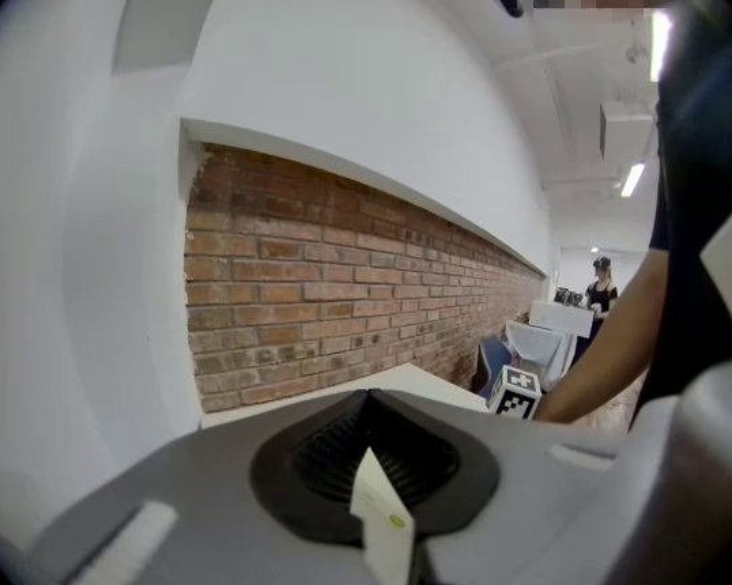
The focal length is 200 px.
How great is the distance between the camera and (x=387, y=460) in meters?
0.087

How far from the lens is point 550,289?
3.509 meters

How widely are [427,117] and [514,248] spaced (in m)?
1.263

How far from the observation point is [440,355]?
110.4cm

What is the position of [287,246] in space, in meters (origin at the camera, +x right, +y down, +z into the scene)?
(-0.212, -0.125, 0.529)

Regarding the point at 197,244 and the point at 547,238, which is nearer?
the point at 197,244

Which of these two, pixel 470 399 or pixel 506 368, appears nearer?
pixel 506 368

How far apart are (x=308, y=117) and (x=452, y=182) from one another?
1.950 feet

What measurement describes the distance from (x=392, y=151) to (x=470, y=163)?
53.9 cm

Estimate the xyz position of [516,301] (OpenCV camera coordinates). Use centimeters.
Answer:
(180.4, 10.2, 216.2)

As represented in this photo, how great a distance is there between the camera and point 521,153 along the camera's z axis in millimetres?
1540

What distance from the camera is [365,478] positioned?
1.084ft

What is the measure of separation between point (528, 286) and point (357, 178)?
10.391 feet

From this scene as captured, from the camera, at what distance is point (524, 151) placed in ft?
5.346

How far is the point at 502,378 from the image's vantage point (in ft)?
0.943

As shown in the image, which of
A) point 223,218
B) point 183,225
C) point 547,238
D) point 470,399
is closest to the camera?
point 183,225

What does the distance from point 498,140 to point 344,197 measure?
1.303 metres

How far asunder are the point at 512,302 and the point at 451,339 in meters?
1.417

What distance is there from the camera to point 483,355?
42.77 inches

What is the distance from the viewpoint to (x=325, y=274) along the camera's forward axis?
61.1 centimetres

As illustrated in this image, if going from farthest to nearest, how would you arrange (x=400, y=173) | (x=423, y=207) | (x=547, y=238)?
(x=547, y=238) > (x=423, y=207) > (x=400, y=173)

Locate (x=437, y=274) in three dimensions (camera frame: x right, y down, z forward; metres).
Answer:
(0.350, -0.090, 0.978)

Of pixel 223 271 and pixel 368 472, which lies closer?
pixel 368 472
